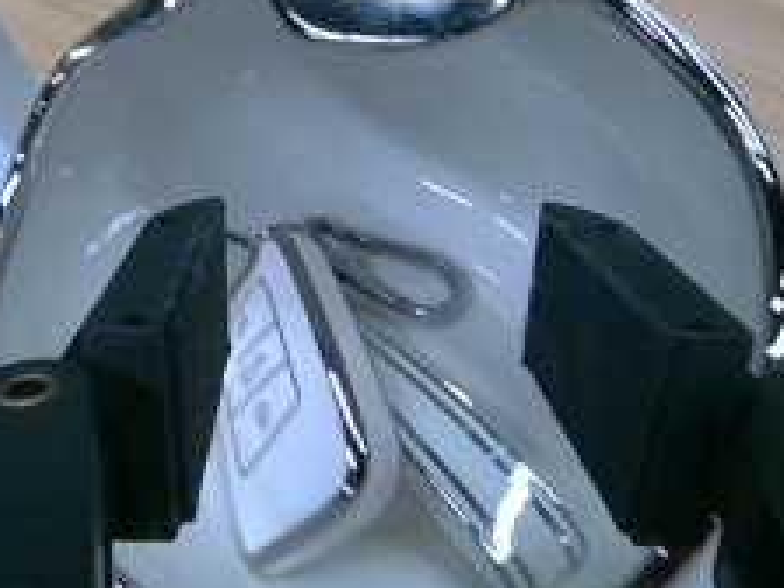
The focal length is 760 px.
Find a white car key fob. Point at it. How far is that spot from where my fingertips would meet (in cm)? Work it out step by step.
Where the fingertips would meet: pixel (377, 282), depth ≈ 11.2 cm
White car key fob: pixel (306, 428), depth ≈ 14.8 cm
Forward = object depth − fingertip depth = 14.8 − 11.2 = 3.6 cm
Right of the fingertips ≈ -1.1 cm
Down from the fingertips ≈ 3.1 cm
Distance = √(forward² + right² + down²) = √(3.6² + (-1.1)² + 3.1²) = 4.9 cm
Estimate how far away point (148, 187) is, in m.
0.164
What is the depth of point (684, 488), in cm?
7.6
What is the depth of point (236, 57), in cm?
15.1
